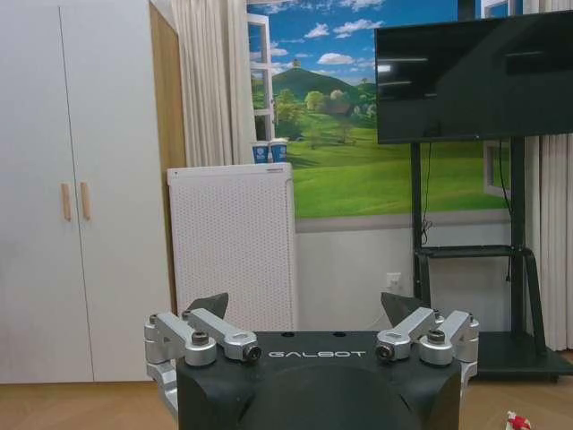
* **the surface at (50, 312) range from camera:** 1.65 meters
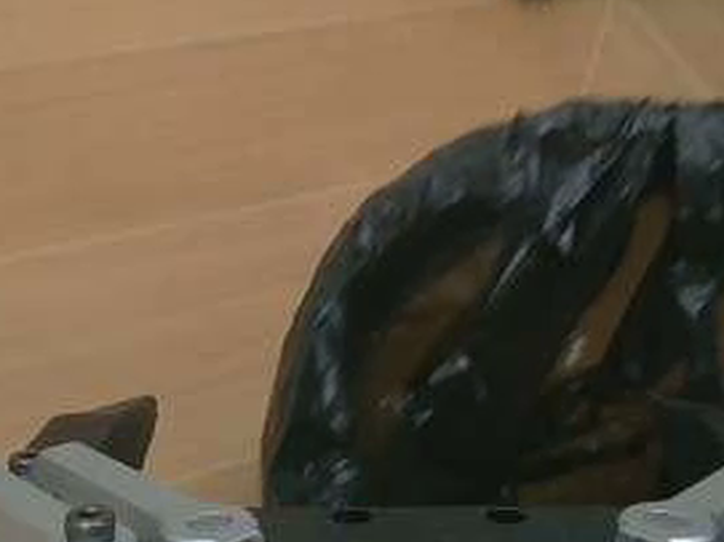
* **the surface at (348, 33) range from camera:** 0.70 meters
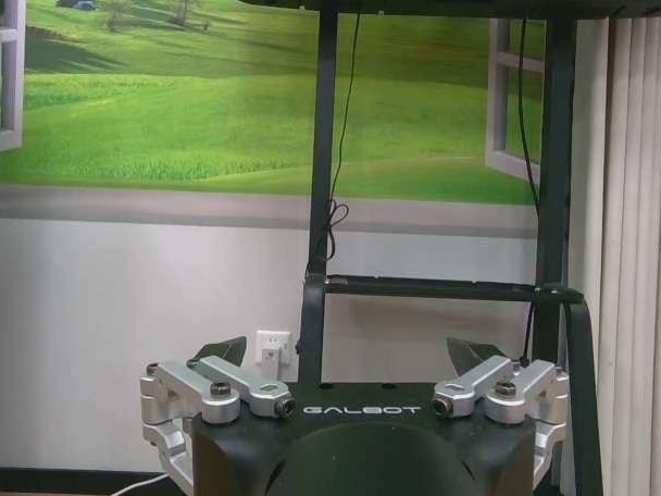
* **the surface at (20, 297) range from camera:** 1.05 meters
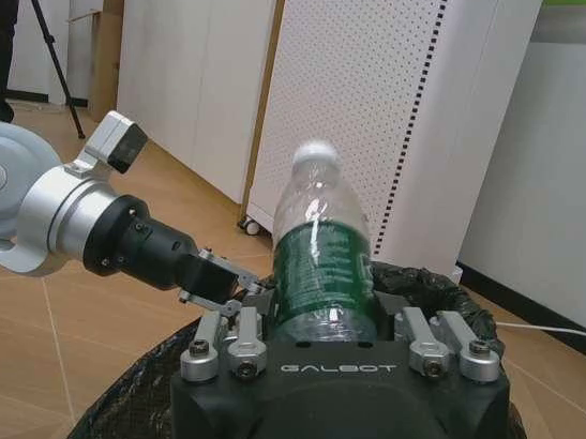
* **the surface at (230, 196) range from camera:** 1.35 meters
